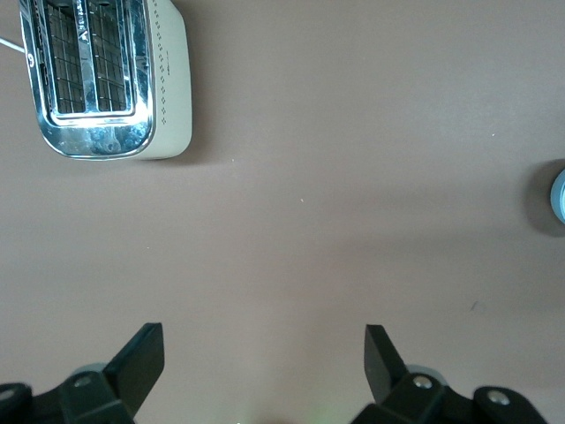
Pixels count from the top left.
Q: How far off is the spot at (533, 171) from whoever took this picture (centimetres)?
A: I'd estimate 58.1 centimetres.
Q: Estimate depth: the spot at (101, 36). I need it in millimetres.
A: 428 millimetres or so.
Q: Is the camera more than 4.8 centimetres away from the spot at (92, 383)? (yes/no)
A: yes
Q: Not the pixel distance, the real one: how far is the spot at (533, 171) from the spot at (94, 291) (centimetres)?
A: I get 82.0 centimetres.
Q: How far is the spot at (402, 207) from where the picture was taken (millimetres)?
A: Approximately 599 millimetres.
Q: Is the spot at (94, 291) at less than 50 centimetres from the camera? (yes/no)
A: no
